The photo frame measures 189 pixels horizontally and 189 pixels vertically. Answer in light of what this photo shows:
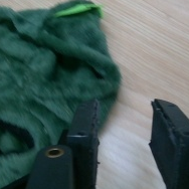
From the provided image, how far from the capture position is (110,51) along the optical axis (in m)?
0.180

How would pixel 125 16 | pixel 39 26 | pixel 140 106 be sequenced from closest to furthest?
pixel 140 106 < pixel 39 26 < pixel 125 16

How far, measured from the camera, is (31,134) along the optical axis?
0.400ft

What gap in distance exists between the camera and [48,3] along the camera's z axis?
0.715ft

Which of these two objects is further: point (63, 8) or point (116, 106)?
point (63, 8)

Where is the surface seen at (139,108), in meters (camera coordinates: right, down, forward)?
(0.032, 0.010, 0.152)

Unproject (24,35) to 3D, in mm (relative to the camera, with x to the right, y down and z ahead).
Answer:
(-55, -46, 178)

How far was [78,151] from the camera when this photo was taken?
0.075m

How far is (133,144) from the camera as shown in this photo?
14.0 cm

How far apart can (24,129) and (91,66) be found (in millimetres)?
66

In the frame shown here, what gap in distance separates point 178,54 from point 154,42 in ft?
0.073

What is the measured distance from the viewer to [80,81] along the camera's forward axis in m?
0.153

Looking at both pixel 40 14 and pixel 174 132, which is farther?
pixel 40 14

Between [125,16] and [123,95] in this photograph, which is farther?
[125,16]

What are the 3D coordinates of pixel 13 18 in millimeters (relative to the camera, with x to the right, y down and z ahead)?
(-66, -62, 185)

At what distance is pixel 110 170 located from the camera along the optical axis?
0.436 feet

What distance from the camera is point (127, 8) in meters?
0.204

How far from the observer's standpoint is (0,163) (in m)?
0.113

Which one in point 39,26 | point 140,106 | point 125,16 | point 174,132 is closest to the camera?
point 174,132

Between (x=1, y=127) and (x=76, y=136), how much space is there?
77mm

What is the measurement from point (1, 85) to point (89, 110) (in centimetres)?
9.3

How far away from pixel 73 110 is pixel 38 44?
6.8cm

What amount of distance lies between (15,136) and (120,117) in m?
0.068
